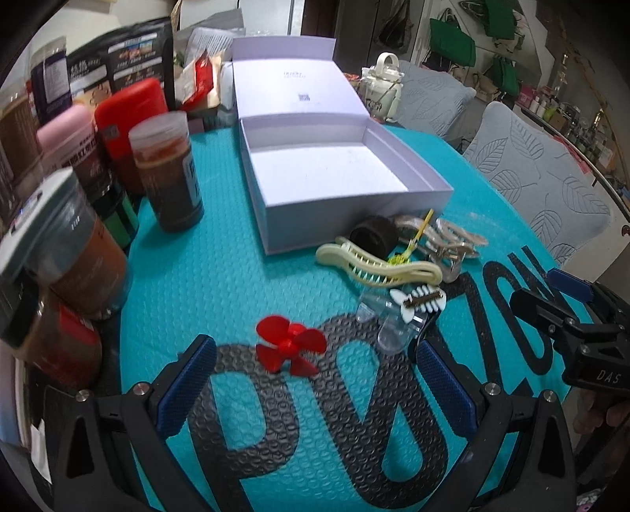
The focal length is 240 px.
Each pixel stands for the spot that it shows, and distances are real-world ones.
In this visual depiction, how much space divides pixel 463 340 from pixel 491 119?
61.1cm

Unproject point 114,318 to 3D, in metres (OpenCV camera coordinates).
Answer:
(-0.188, 0.049, 0.167)

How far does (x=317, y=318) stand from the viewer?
19.4 cm

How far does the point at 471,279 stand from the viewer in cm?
23.7

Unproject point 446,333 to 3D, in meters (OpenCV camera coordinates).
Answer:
(0.123, 0.062, 0.194)

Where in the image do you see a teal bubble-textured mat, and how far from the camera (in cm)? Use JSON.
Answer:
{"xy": [221, 268], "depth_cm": 21.1}

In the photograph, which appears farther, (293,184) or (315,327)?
(293,184)

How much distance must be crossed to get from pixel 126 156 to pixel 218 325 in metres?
0.246

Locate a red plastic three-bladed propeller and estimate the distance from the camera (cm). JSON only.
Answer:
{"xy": [289, 347], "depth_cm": 15.1}

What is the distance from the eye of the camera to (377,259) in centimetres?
19.8

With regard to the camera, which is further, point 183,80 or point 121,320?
point 183,80

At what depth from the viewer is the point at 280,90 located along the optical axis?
12.91 inches

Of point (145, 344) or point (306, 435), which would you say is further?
point (145, 344)

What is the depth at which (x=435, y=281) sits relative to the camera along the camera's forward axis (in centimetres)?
18.8

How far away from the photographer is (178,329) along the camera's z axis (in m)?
0.171

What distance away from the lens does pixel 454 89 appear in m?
0.555

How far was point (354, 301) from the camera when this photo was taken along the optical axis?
20.6cm

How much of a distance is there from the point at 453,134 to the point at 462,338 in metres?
2.130

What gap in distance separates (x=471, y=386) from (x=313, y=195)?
26.3cm
